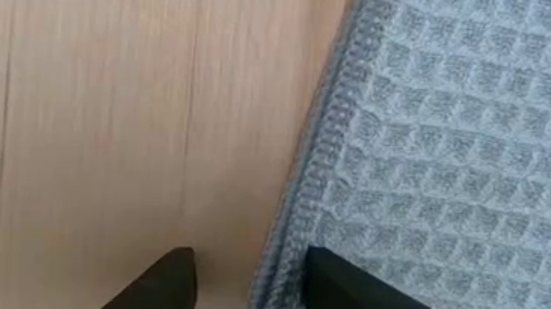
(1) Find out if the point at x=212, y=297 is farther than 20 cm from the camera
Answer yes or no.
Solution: no
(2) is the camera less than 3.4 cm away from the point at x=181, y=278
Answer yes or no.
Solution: no
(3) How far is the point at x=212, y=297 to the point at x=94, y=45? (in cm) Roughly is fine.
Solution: 5
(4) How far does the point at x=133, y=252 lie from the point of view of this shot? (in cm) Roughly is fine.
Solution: 9
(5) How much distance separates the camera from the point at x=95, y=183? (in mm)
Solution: 84
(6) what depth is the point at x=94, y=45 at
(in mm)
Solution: 82
